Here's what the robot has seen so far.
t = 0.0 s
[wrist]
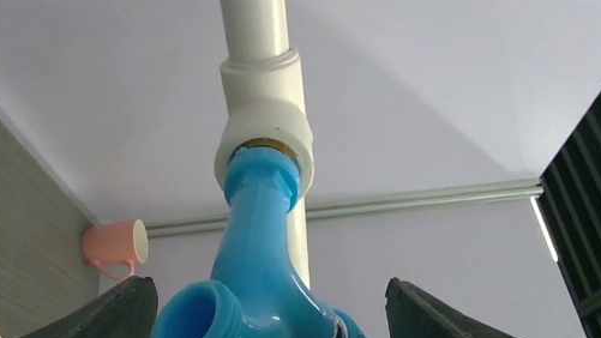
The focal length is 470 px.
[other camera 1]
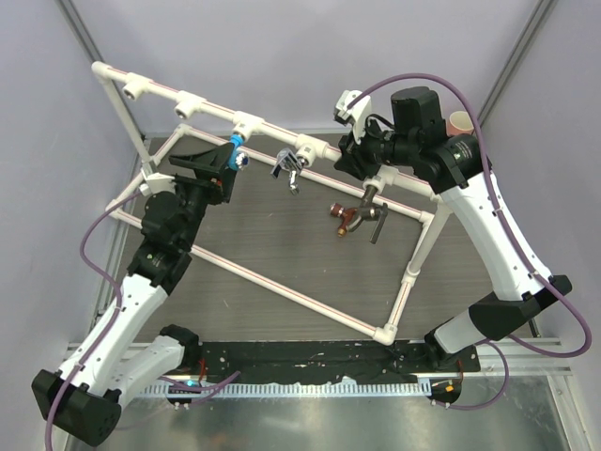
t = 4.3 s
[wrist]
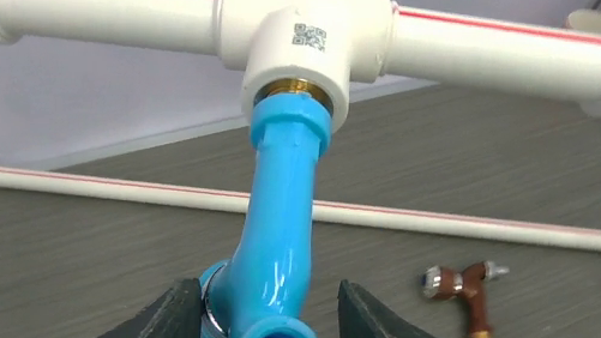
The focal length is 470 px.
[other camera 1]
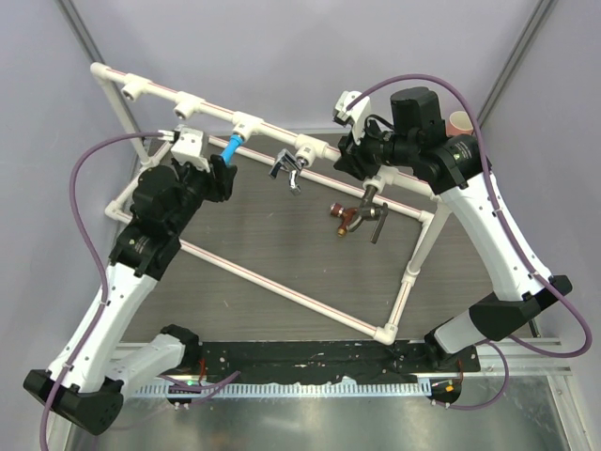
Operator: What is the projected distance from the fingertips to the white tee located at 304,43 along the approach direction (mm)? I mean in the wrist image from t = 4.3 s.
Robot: The white tee located at 304,43 is 65 mm ahead.
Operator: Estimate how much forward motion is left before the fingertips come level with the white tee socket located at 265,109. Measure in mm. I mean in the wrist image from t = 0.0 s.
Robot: Roughly 71 mm.
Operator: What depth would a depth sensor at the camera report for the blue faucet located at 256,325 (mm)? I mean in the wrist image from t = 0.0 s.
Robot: 108 mm, roughly.
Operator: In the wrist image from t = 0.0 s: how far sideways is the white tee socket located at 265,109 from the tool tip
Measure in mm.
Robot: Something like 2 mm left.
